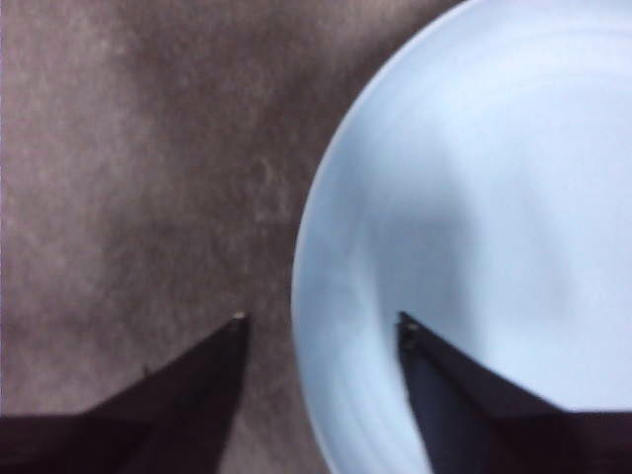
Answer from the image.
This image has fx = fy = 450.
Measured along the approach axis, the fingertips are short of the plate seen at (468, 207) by 3 centimeters.
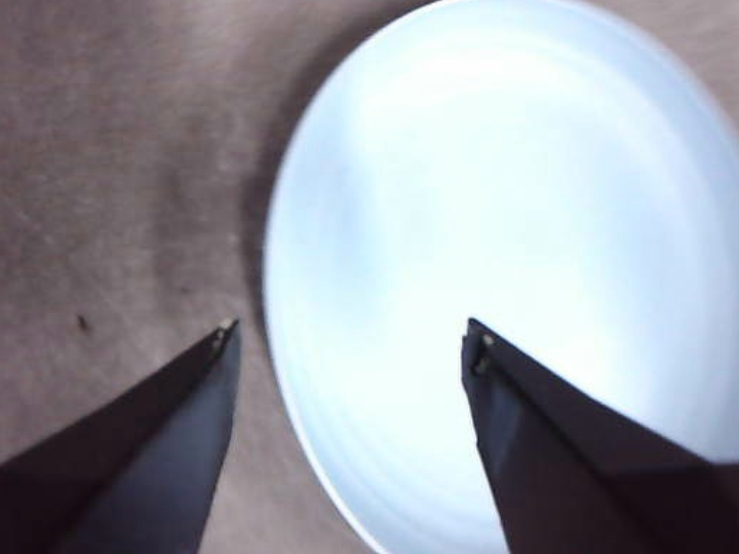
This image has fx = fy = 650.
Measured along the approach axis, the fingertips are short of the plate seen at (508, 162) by 12 centimeters.
